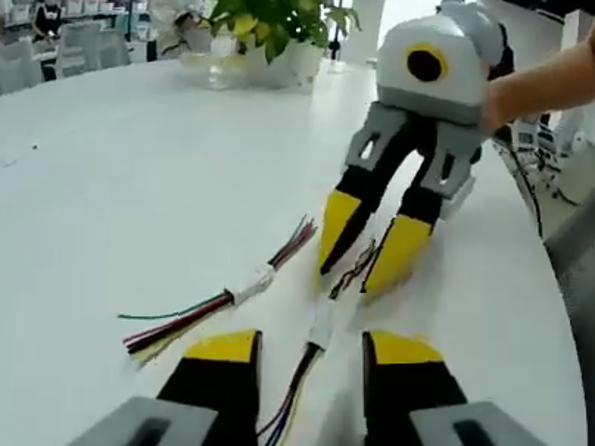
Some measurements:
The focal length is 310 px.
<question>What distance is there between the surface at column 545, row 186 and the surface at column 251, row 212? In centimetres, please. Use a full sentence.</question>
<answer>The distance from the surface at column 545, row 186 to the surface at column 251, row 212 is 392.2 cm.</answer>
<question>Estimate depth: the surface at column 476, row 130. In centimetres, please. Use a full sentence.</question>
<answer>The distance from the camera to the surface at column 476, row 130 comes out to 17.9 cm.</answer>
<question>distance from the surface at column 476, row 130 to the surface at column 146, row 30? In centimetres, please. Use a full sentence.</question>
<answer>The real-world distance between the surface at column 476, row 130 and the surface at column 146, row 30 is approximately 527.8 cm.</answer>
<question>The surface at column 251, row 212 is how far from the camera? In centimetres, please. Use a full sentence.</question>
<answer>The surface at column 251, row 212 has a depth from the camera of 25.4 cm.</answer>
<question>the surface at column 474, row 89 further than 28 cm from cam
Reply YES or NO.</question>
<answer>NO</answer>
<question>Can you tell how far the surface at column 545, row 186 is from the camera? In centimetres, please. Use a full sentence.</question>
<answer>The distance from the camera to the surface at column 545, row 186 comes out to 279.6 cm.</answer>
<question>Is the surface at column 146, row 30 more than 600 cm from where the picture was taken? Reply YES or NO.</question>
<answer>NO</answer>
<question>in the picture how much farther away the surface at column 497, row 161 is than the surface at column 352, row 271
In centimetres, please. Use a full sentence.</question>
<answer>The distance from the camera to the surface at column 497, row 161 exceeds that to the surface at column 352, row 271 by 27.6 cm.</answer>
